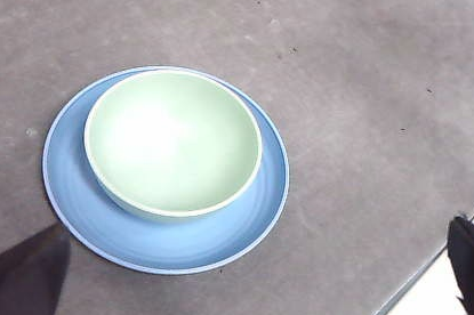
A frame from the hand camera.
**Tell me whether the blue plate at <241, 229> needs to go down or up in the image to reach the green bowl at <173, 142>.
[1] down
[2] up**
[2] up

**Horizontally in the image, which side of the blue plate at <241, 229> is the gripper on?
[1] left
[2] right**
[2] right

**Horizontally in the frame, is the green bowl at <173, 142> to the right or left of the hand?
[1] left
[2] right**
[1] left

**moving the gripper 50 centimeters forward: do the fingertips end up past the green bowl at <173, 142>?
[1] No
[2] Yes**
[2] Yes

